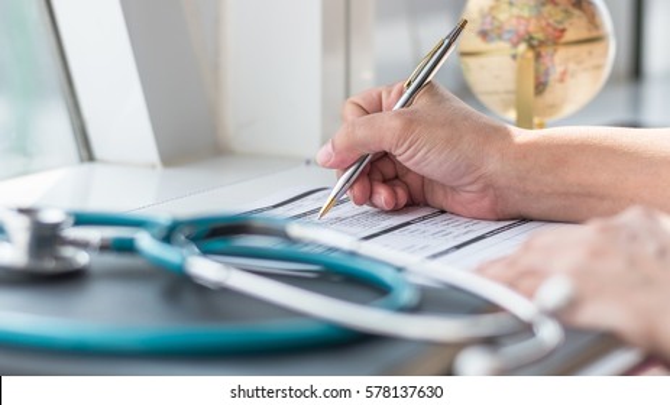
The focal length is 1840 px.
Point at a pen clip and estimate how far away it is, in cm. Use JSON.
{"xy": [423, 64], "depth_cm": 119.0}
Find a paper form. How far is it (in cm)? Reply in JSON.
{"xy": [410, 229], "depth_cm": 111.1}
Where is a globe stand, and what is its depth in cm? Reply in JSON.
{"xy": [526, 88], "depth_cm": 141.5}
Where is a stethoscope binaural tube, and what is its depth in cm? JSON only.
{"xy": [379, 317], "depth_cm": 82.0}
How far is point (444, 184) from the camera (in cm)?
117.9
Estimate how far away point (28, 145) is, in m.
1.397
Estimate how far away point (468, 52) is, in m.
1.442
